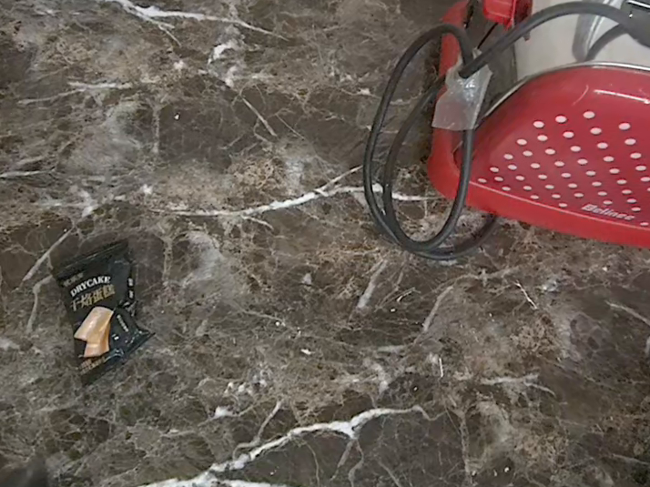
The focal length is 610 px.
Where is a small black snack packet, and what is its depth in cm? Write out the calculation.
Location: (98, 287)
Endpoints: (88, 253), (117, 364)
Size in pixels = √((117 − 88)² + (364 − 253)²) = 115 px
Physical size ≈ 7.5 cm
Distance from the camera = focal length × physical size / size in pixels = 610 × 7.5 / 115 = 39.8 cm
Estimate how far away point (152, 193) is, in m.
0.47
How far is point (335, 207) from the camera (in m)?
0.50
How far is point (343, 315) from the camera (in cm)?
46.5
